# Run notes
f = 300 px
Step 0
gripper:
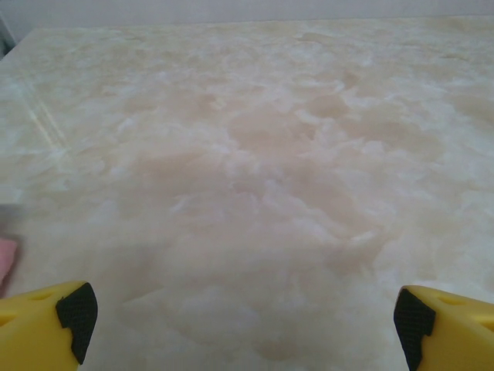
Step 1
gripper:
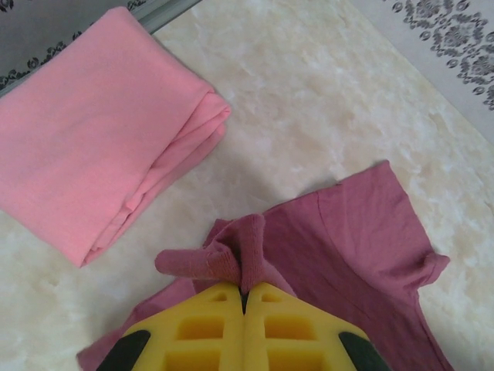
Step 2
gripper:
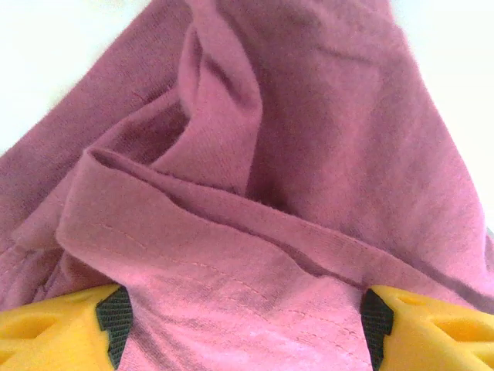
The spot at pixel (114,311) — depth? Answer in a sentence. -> The depth of the spot at pixel (114,311) is 8.5 cm.
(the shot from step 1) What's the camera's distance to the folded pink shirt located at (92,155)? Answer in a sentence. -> The camera's distance to the folded pink shirt located at (92,155) comes out to 25.4 cm.
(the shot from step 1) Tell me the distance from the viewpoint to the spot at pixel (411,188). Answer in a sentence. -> Along the camera's viewing axis, the spot at pixel (411,188) is 41.8 cm out.
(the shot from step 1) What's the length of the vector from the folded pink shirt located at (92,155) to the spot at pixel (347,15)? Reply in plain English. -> Straight-line distance, the folded pink shirt located at (92,155) to the spot at pixel (347,15): 43.6 cm.
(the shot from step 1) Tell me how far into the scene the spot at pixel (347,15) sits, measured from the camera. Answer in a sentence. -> From where the picture was taken, the spot at pixel (347,15) is about 47.1 cm away.
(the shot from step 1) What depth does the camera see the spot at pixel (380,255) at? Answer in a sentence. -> In camera coordinates, the spot at pixel (380,255) has a depth of 36.9 cm.
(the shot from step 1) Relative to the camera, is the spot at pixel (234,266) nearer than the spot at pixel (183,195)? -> yes
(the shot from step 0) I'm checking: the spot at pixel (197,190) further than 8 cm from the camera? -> yes
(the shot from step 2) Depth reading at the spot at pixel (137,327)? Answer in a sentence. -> The camera's distance to the spot at pixel (137,327) comes out to 9.6 cm.
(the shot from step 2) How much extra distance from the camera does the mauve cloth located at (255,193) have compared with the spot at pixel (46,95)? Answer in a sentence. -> The additional distance from the camera to the mauve cloth located at (255,193), beyond the spot at pixel (46,95), is 2.1 cm.
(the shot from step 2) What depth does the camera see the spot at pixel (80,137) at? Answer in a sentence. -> The spot at pixel (80,137) lies at roughly 7.7 cm from the camera.
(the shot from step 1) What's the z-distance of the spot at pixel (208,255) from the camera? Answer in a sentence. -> The range from the camera to the spot at pixel (208,255) is 9.9 cm.
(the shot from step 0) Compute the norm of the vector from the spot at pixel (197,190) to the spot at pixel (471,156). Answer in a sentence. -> The 3D distance between the spot at pixel (197,190) and the spot at pixel (471,156) comes to 20.6 cm.
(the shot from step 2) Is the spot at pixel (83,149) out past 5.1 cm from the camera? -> yes
